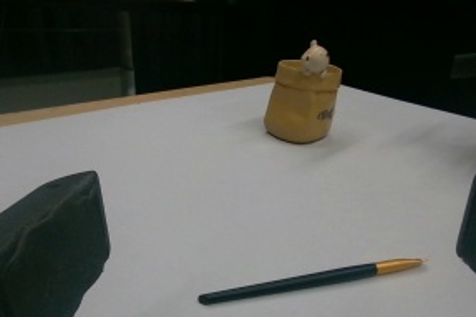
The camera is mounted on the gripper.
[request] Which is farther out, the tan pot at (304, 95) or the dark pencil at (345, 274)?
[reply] tan pot
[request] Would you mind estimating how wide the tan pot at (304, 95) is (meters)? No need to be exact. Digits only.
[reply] 0.08
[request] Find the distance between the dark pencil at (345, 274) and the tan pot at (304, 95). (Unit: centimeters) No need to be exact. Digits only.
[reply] 23
